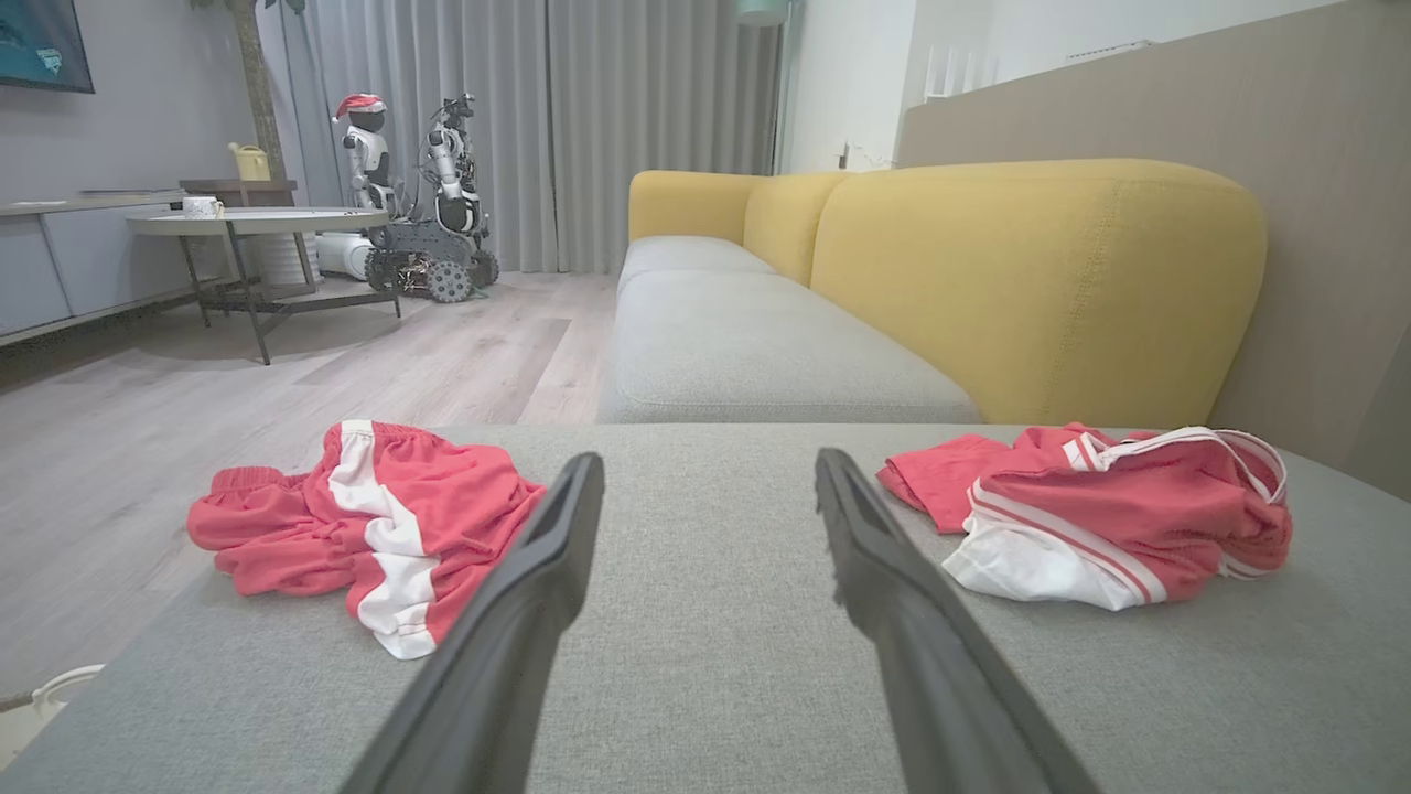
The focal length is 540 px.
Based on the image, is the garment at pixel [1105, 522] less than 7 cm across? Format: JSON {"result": false}
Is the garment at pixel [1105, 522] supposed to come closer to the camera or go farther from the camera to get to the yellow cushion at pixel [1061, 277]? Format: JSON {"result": "farther"}
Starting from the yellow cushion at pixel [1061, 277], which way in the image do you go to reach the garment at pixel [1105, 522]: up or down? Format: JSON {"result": "down"}
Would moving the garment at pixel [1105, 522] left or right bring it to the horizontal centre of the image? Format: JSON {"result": "left"}
